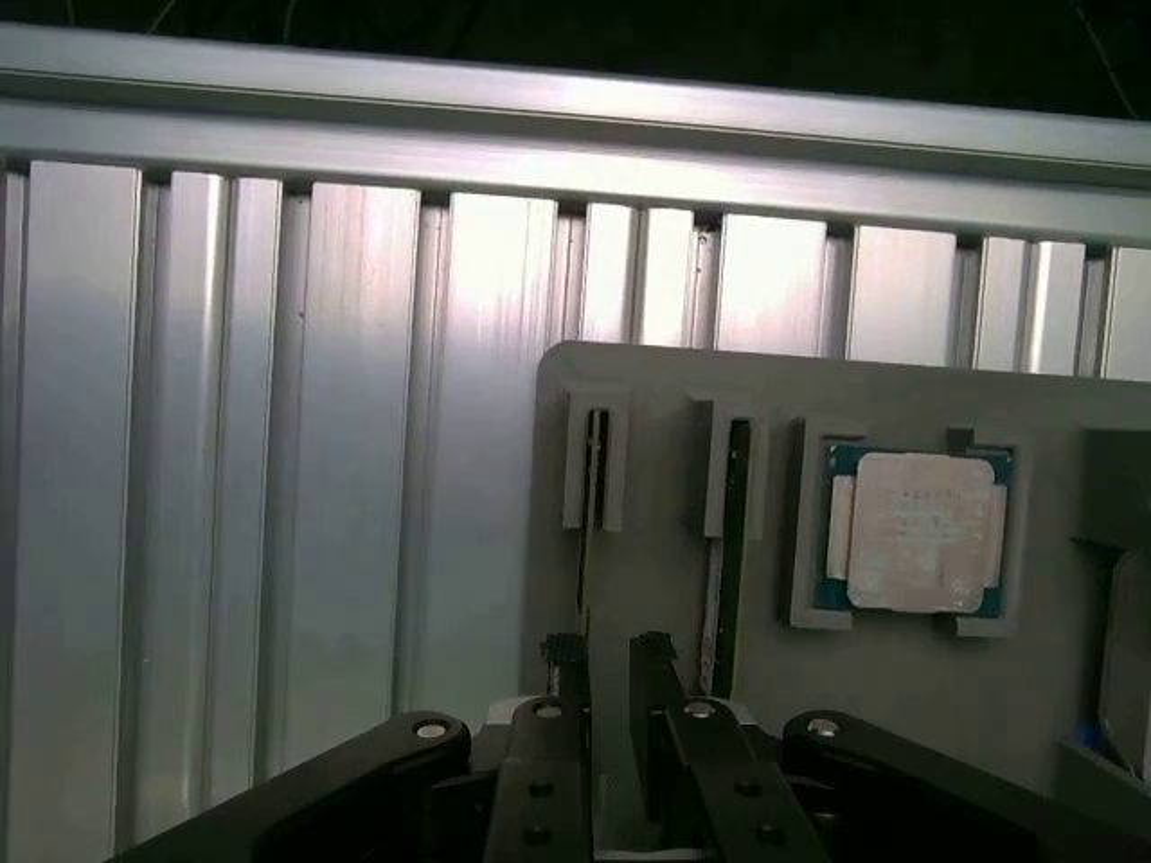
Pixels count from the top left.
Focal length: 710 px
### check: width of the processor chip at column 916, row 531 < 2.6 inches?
Yes

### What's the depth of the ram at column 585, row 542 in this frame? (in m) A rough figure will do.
Somewhere near 0.19 metres.

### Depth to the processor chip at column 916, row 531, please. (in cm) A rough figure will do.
Somewhere near 19 centimetres.

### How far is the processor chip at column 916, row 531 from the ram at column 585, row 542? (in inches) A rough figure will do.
Close to 4 inches.

